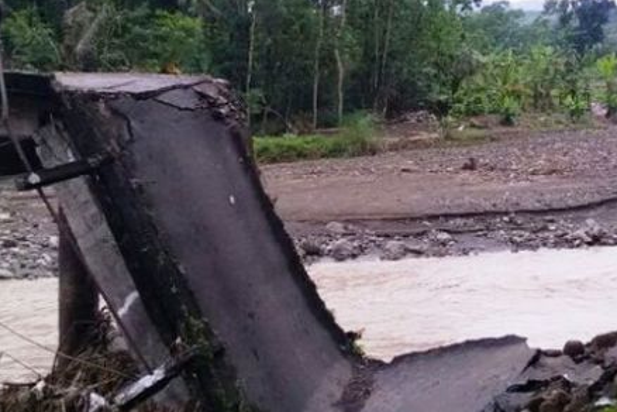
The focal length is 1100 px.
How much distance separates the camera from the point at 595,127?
3263cm

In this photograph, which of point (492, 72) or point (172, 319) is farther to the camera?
point (492, 72)

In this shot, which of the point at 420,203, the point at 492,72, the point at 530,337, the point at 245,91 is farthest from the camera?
the point at 492,72

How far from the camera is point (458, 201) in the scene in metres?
18.7

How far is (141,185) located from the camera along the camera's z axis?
5695 mm

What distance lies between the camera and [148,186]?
5777 millimetres

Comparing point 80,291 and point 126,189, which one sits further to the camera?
point 80,291

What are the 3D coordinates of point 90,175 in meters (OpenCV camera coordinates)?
(-1.09, -0.15, 5.54)

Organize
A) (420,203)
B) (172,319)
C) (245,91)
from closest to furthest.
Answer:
1. (172,319)
2. (420,203)
3. (245,91)

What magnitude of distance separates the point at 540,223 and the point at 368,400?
1168cm

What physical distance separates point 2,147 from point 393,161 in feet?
60.2

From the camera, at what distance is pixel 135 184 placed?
5633 mm

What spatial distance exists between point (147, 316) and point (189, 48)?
22197 mm

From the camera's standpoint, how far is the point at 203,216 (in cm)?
609

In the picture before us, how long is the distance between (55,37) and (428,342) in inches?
716

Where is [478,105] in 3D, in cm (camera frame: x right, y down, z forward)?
(507, -300, 3299)

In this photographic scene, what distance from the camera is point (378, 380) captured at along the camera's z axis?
6.34 metres

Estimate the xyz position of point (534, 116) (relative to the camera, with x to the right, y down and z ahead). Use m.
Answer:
(6.93, -2.74, 33.88)

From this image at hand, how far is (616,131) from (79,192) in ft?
88.8

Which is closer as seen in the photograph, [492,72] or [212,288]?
[212,288]

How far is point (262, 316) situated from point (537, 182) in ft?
49.4

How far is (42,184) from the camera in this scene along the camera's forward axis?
17.2 feet

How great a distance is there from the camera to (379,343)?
37.4 feet
